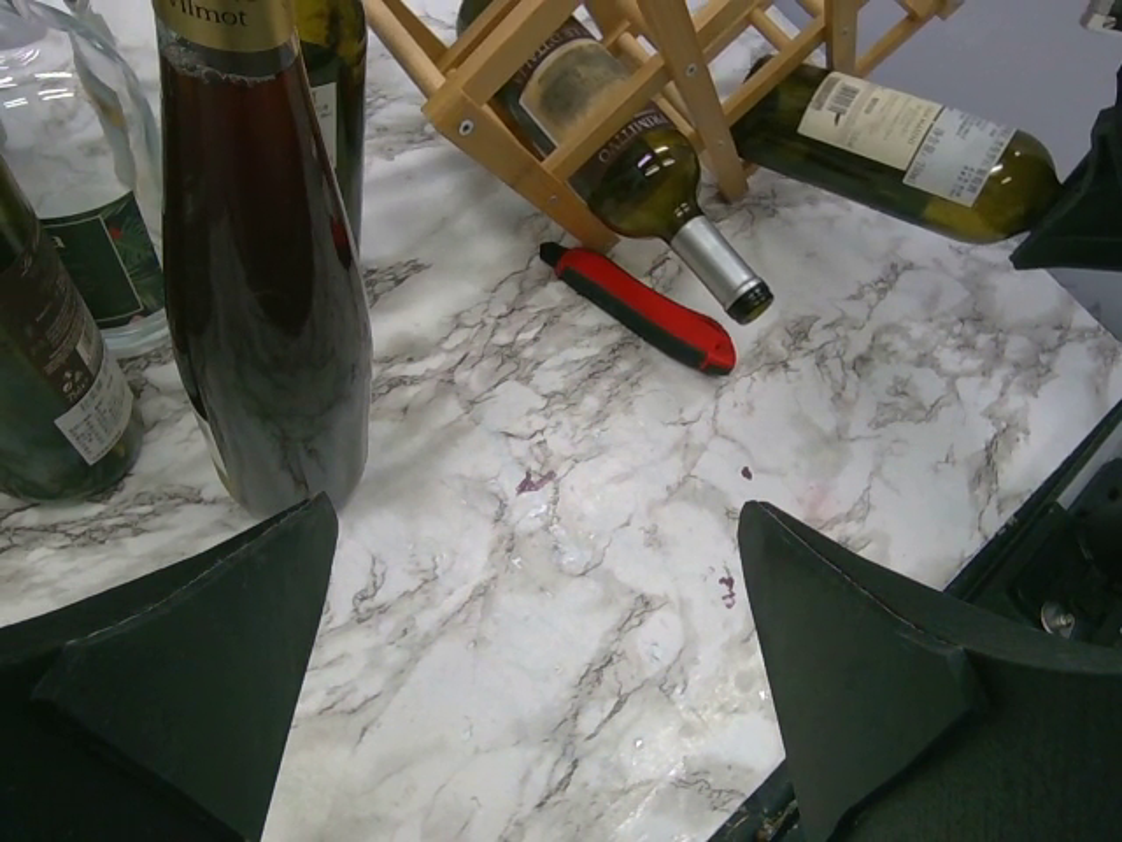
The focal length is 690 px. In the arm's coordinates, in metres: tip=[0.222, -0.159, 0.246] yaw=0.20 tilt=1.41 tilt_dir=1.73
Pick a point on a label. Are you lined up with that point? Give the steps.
Label: pixel (258, 30)
Going straight down, the gripper lands at: (433, 693)
Gap right in the picture ≈ -0.075 m
Gap up in the picture ≈ 0.098 m
Picture right, in the arm's axes = (cos(yaw), sin(yaw)) = (cos(0.20), sin(0.20)) = (0.980, 0.199)
Picture up, in the arm's axes = (-sin(yaw), cos(yaw)) = (-0.199, 0.980)
Move = gap right × picture right + gap up × picture up = -0.075 × (0.980, 0.199) + 0.098 × (-0.199, 0.980) = (-0.093, 0.081) m
Target = tip + move = (0.222, -0.159) + (-0.093, 0.081) = (0.129, -0.078) m
Length of the move = √((-0.093)² + 0.081²) = 0.123 m
Lined up (within 0.02 m)? 0.123 ≥ 0.02, so no
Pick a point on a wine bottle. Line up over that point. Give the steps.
Wine bottle: pixel (267, 302)
Going straight down, the gripper lands at: (433, 693)
Gap right in the picture ≈ -0.078 m
Gap up in the picture ≈ 0.086 m
Picture right, in the arm's axes = (cos(yaw), sin(yaw)) = (cos(0.20), sin(0.20)) = (0.980, 0.199)
Picture up, in the arm's axes = (-sin(yaw), cos(yaw)) = (-0.199, 0.980)
Move = gap right × picture right + gap up × picture up = -0.078 × (0.980, 0.199) + 0.086 × (-0.199, 0.980) = (-0.094, 0.069) m
Target = tip + move = (0.222, -0.159) + (-0.094, 0.069) = (0.128, -0.090) m
Length of the move = √((-0.094)² + 0.069²) = 0.117 m
Lined up before moving (within 0.02 m)? 0.117 ≥ 0.02, so no
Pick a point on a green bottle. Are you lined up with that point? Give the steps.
Green bottle: pixel (640, 179)
Going straight down, the gripper lands at: (433, 693)
Gap right in the picture ≈ 0.087 m
Gap up in the picture ≈ 0.284 m
Picture right, in the arm's axes = (cos(yaw), sin(yaw)) = (cos(0.20), sin(0.20)) = (0.980, 0.199)
Picture up, in the arm's axes = (-sin(yaw), cos(yaw)) = (-0.199, 0.980)
Move = gap right × picture right + gap up × picture up = 0.087 × (0.980, 0.199) + 0.284 × (-0.199, 0.980) = (0.029, 0.296) m
Target = tip + move = (0.222, -0.159) + (0.029, 0.296) = (0.251, 0.137) m
Length of the move = √(0.029² + 0.296²) = 0.297 m
Lined up (within 0.02 m)? 0.297 ≥ 0.02, so no
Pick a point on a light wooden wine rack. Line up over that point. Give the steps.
Light wooden wine rack: pixel (458, 78)
Going straight down, the gripper lands at: (433, 693)
Gap right in the picture ≈ -0.029 m, ignoring height (the point only appears right of the landing spot because of the viewpoint)
Gap up in the picture ≈ 0.229 m
Picture right, in the arm's axes = (cos(yaw), sin(yaw)) = (cos(0.20), sin(0.20)) = (0.980, 0.199)
Picture up, in the arm's axes = (-sin(yaw), cos(yaw)) = (-0.199, 0.980)
Move = gap right × picture right + gap up × picture up = -0.029 × (0.980, 0.199) + 0.229 × (-0.199, 0.980) = (-0.074, 0.219) m
Target = tip + move = (0.222, -0.159) + (-0.074, 0.219) = (0.148, 0.060) m
Length of the move = √((-0.074)² + 0.219²) = 0.231 m
Lined up before moving (within 0.02 m)? 0.231 ≥ 0.02, so no
